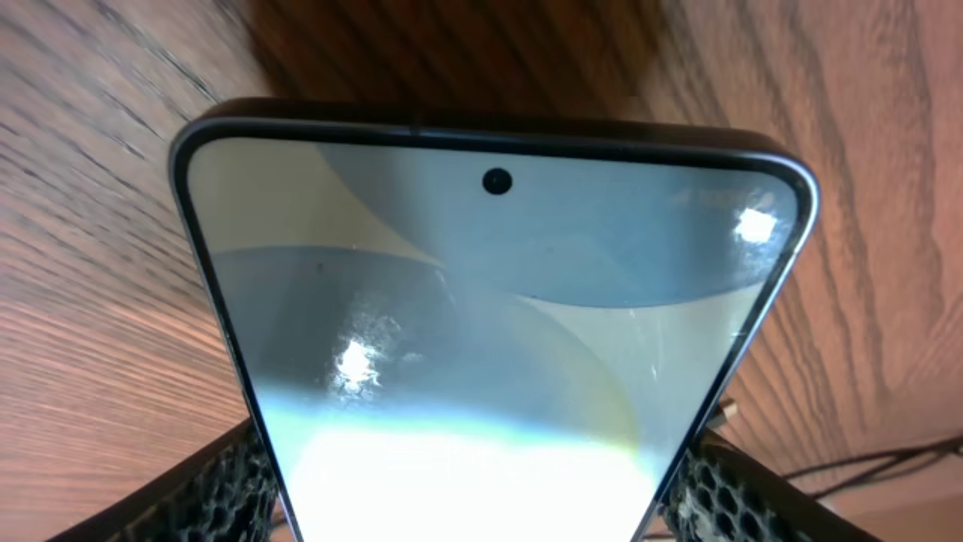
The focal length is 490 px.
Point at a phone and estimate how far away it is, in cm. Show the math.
Pixel: (492, 279)
Edge pixels: (217, 315), (744, 349)
Size in pixels = sqrt((744 - 217)^2 + (349 - 315)^2) = 528 px
Real size ≈ 7.6 cm
Distance from the camera = focal length * real size / size in pixels = 490 * 7.6 / 528 = 7.1 cm
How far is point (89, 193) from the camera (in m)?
0.081
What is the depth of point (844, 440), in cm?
31.5
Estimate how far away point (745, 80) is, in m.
0.083
